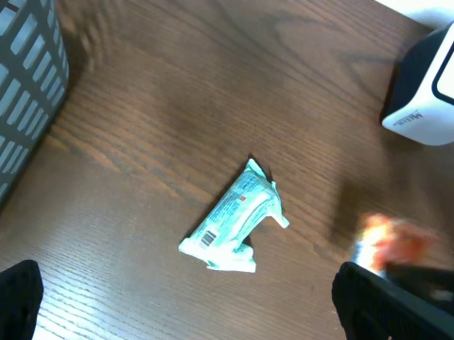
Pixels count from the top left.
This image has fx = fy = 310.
Compared with the fingertips, the packet at [250, 202] sits off to the side by 0.067 m right.
The distance from the camera to the packet at [250, 202] is 0.315 m.
